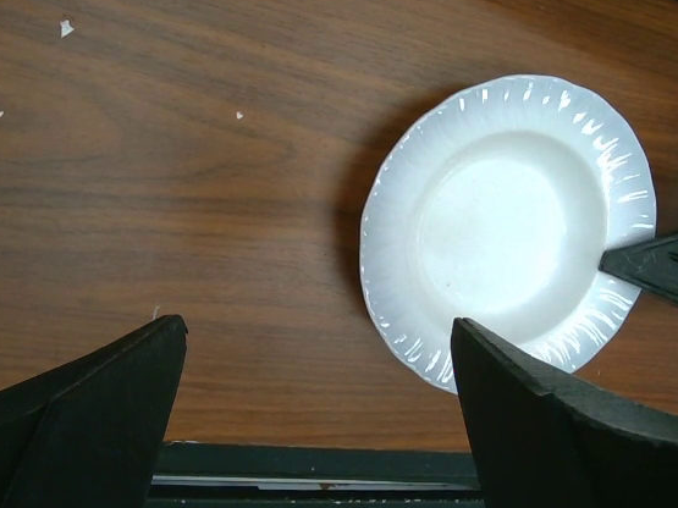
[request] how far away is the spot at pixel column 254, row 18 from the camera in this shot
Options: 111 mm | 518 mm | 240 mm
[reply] 240 mm
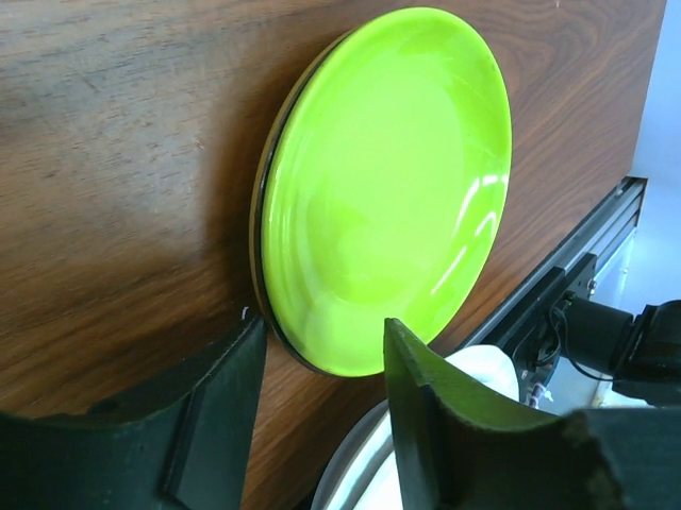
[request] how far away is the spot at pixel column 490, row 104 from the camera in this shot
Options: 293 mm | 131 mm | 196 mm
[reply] 196 mm
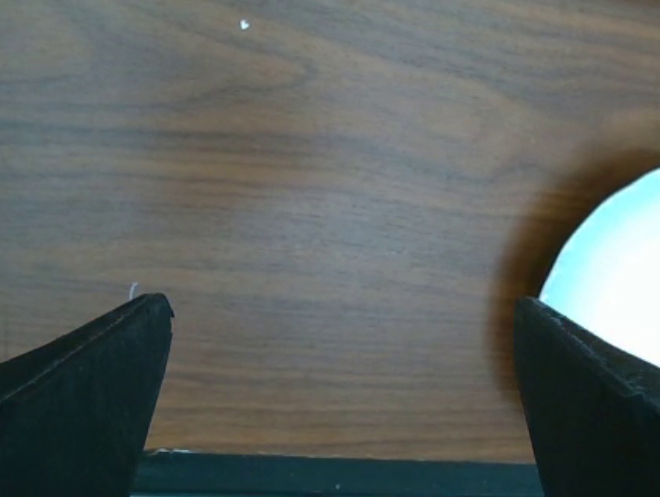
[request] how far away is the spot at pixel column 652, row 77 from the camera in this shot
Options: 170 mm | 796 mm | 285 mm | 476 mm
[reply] 285 mm
